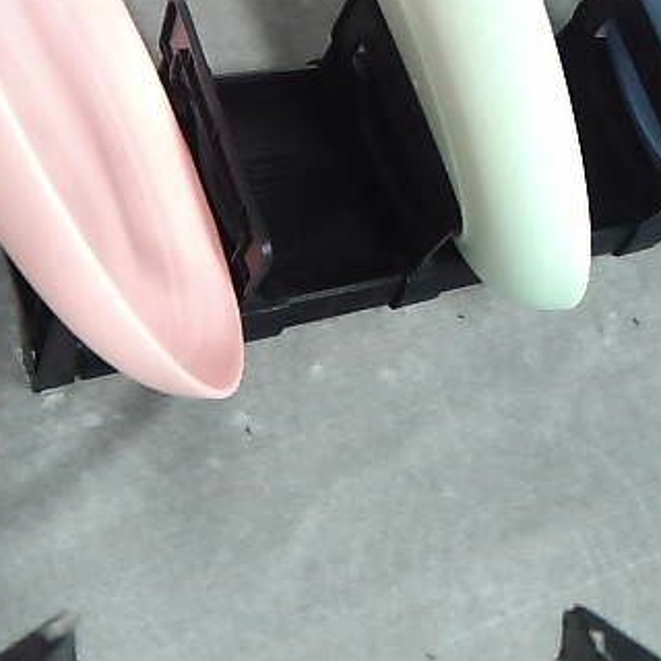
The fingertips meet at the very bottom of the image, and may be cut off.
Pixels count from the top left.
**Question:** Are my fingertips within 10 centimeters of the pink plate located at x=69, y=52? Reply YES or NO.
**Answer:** NO

